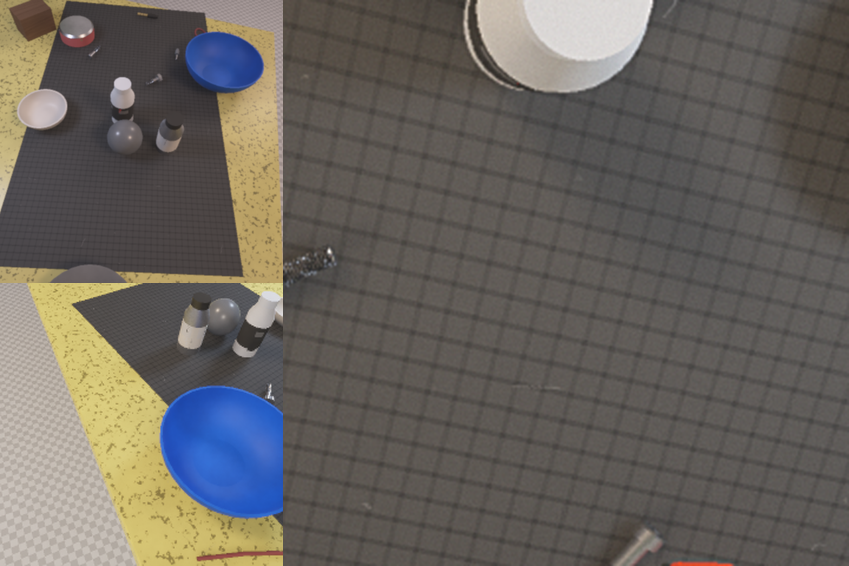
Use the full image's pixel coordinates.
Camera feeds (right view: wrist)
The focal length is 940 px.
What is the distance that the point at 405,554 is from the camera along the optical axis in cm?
35.1

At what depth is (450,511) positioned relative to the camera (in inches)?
13.81

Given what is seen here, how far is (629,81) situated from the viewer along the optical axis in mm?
328

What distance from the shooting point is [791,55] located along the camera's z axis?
0.336 meters

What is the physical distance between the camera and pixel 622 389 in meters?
0.351

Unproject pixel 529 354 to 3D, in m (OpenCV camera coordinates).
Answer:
(-0.014, 0.026, 0.343)

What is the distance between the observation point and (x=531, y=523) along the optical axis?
0.357 metres

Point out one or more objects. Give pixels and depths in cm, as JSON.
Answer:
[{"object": "bottle", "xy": [559, 5], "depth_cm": 21.5}]

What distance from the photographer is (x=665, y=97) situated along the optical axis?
33.1 centimetres

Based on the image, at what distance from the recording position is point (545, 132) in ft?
1.073
